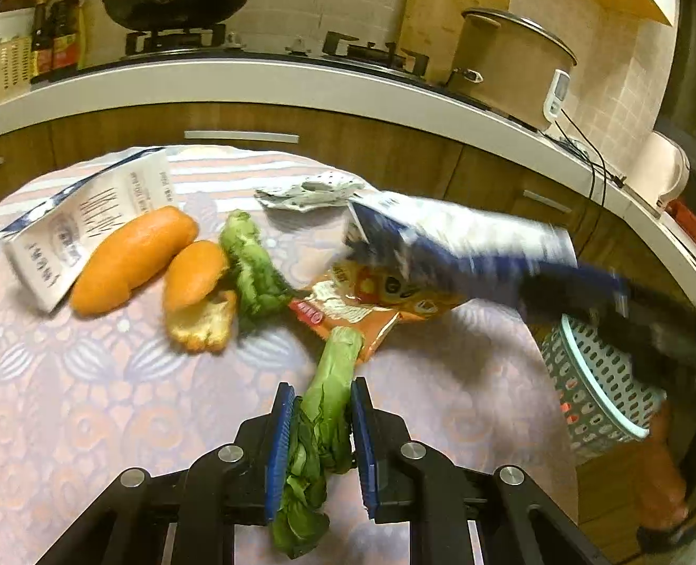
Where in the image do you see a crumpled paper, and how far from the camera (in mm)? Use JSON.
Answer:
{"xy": [307, 193], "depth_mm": 246}

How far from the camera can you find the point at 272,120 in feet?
1.169

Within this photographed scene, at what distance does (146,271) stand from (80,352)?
6.2cm

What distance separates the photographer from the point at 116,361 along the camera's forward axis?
13.3 centimetres

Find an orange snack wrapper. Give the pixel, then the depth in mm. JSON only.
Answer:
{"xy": [365, 299], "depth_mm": 185}

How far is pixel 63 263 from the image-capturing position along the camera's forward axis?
14.0 cm

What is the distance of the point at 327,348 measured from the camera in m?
0.135

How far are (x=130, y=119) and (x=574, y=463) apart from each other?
0.560 meters

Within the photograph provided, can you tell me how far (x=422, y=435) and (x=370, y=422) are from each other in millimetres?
78

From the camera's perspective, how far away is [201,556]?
0.038 m

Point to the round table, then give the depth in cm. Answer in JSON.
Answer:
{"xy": [59, 410], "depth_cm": 10.1}

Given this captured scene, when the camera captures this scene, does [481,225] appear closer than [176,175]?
Yes

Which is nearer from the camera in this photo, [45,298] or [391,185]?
[45,298]

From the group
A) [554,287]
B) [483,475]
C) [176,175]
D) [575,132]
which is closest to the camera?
[483,475]

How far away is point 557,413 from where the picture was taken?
183mm

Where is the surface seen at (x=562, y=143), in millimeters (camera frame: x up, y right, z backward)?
(394, 594, -693)

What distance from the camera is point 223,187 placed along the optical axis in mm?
271

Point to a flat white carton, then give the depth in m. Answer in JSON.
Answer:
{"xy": [76, 224], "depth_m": 0.149}

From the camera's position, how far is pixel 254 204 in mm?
260

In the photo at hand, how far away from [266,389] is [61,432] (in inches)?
4.33

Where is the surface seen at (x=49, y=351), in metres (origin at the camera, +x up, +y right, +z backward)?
(-0.034, -0.164, -0.120)
